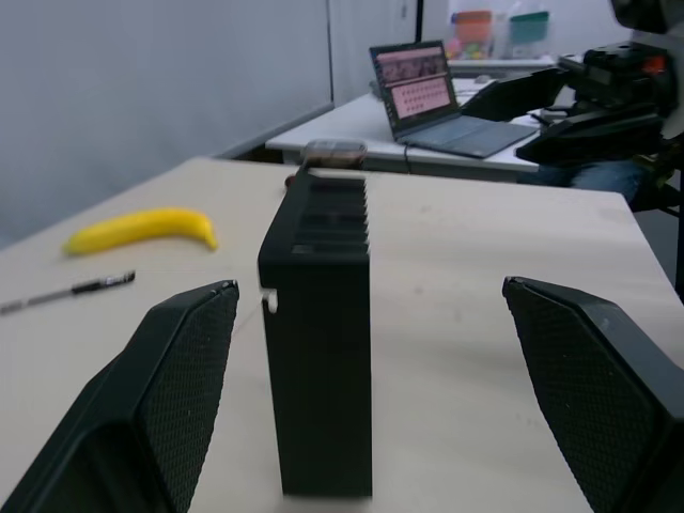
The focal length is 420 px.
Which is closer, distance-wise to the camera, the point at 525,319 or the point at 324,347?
the point at 525,319

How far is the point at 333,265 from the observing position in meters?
0.165

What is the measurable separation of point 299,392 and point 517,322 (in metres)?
0.127

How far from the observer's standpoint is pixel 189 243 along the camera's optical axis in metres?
0.561

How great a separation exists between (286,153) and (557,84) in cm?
92.6

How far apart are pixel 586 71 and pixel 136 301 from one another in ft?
1.483

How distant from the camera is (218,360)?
91 millimetres

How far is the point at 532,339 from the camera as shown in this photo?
3.55 inches

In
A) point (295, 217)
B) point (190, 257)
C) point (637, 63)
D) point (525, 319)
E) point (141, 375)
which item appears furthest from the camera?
point (190, 257)

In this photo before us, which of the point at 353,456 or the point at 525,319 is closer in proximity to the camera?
the point at 525,319

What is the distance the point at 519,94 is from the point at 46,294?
1.688ft

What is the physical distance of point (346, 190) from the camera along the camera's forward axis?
9.05 inches

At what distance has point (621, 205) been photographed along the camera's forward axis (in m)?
0.618

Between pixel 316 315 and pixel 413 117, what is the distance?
0.971m

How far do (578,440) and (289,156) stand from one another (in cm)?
114.0

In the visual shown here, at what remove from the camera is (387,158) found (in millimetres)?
1006

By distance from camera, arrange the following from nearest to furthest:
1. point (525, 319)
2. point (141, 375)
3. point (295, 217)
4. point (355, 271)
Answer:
point (141, 375)
point (525, 319)
point (355, 271)
point (295, 217)

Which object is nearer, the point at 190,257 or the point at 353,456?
the point at 353,456

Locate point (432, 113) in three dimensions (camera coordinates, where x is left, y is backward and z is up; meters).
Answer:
(-0.234, -1.096, 0.374)

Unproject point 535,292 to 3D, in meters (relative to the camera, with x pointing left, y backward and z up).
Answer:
(-0.040, -0.086, -0.007)

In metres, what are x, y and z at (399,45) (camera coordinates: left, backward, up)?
(-0.138, -1.015, 0.514)

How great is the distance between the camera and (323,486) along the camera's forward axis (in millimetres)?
236

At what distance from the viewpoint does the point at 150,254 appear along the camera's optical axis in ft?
1.769
